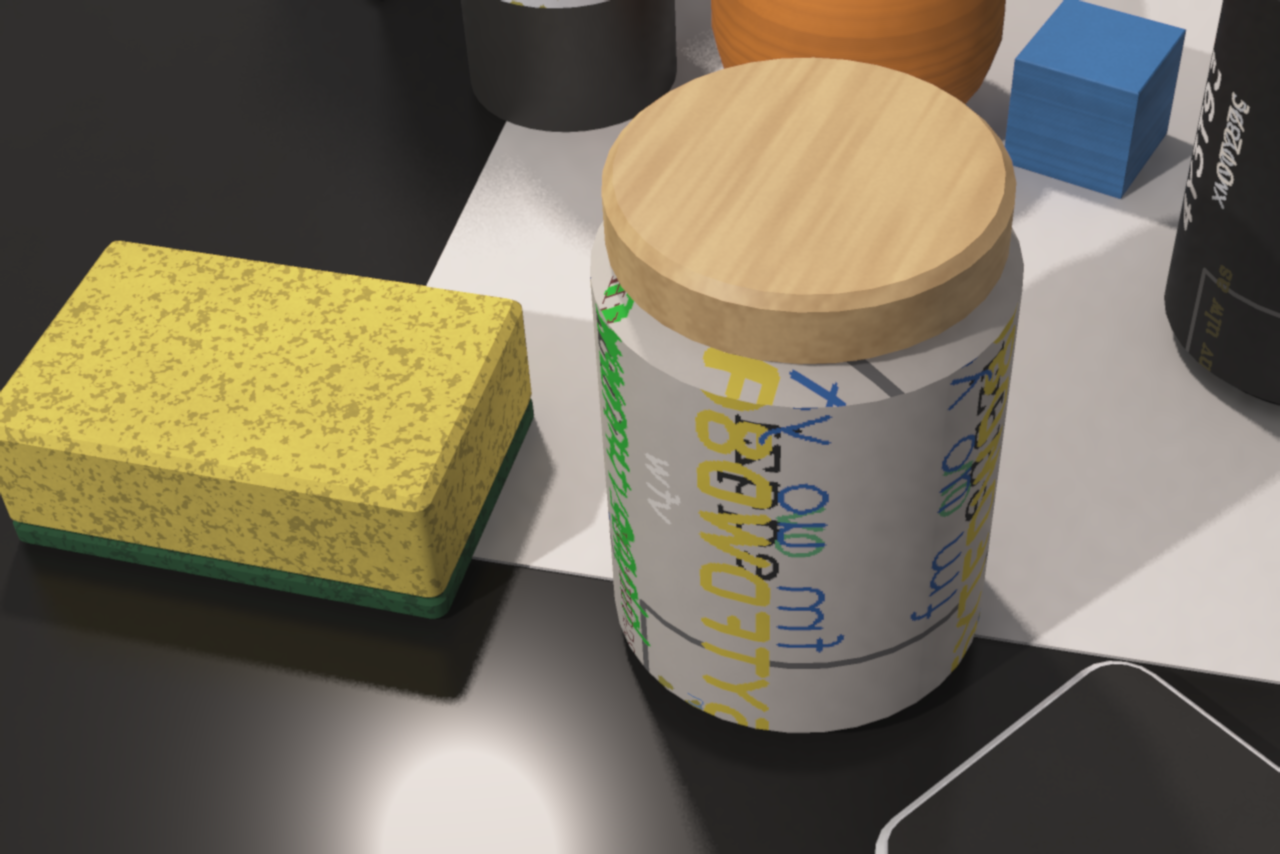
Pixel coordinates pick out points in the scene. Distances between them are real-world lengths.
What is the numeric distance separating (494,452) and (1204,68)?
25.0 centimetres

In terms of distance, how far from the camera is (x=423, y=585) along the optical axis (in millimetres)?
396

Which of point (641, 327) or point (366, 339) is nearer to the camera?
point (641, 327)

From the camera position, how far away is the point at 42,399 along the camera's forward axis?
0.406m

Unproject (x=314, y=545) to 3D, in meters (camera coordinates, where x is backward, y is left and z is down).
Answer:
(-0.397, 0.068, 0.025)

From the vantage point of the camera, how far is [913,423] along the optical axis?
31.8cm

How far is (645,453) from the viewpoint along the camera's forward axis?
0.337 meters

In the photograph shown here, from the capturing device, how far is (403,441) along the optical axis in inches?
15.43

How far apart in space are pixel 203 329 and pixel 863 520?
167 mm

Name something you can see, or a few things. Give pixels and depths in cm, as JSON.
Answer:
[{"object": "sponge", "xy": [268, 425], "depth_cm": 39.7}]

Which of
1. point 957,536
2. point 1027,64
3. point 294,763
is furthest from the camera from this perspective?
point 1027,64

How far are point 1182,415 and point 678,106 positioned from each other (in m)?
0.165

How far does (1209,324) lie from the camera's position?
434 millimetres

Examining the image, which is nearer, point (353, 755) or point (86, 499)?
point (353, 755)

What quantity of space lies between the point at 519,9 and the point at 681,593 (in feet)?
0.686

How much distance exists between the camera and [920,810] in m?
0.357

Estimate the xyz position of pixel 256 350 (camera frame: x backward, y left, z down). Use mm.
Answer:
(-414, 84, -17)

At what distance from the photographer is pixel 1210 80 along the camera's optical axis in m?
0.412
